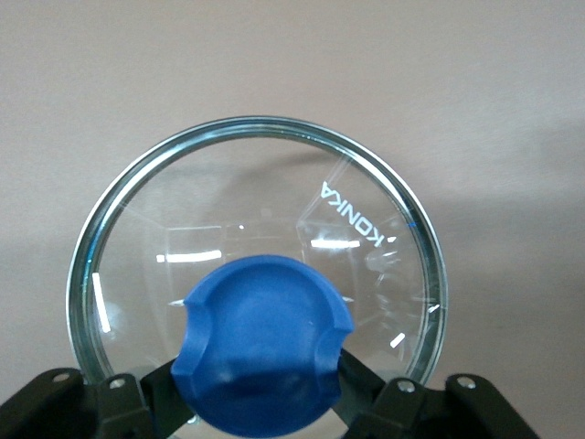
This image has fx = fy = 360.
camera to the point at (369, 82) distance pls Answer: Roughly 23.6 cm.
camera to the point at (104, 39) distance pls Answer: Roughly 23.6 cm.
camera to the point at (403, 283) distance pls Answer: Roughly 22.9 cm.
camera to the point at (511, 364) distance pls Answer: Roughly 24.5 cm.
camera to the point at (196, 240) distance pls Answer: Roughly 24.0 cm.
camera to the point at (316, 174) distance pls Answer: Roughly 23.7 cm.
